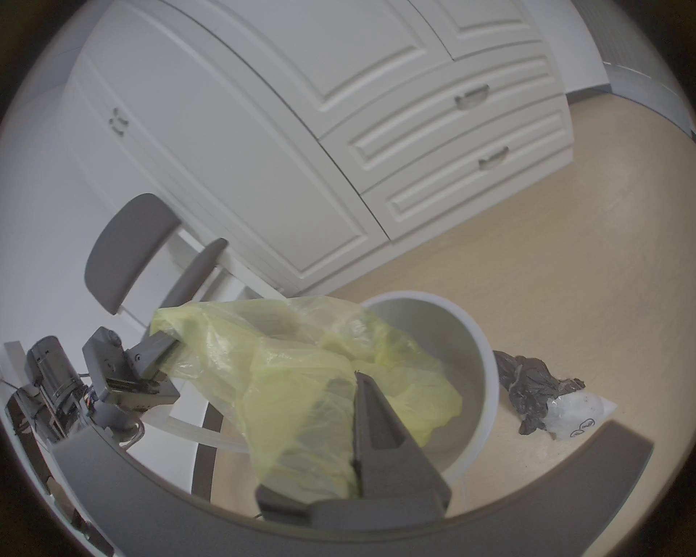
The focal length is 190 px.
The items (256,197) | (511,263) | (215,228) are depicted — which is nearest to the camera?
(511,263)

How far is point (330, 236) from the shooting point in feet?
1.908

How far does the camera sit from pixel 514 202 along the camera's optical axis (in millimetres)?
448

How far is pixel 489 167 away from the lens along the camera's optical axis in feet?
1.356

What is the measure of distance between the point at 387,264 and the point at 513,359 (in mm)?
492

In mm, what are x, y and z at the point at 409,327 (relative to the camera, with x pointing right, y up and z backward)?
(92, -72, -266)

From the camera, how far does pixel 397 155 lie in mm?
416

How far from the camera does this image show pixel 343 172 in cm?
44.8

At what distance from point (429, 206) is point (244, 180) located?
535mm

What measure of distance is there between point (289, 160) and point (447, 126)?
410mm

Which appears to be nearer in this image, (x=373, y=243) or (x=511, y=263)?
(x=511, y=263)

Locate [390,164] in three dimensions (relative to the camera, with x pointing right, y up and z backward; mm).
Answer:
(111, 294, -433)

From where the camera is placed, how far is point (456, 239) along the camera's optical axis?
0.526 meters

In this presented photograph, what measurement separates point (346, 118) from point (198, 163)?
1.399ft

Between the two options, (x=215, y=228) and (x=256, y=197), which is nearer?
(x=256, y=197)

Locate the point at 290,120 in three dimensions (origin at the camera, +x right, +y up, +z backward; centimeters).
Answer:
(-13.7, 37.7, -35.5)

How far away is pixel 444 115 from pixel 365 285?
56.0 cm

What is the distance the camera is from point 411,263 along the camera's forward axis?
59.0cm

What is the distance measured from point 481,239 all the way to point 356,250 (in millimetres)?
388

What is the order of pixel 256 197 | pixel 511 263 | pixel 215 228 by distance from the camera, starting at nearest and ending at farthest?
pixel 511 263 → pixel 256 197 → pixel 215 228

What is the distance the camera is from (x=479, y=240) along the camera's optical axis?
468 millimetres

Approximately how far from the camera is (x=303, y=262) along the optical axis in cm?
65.1
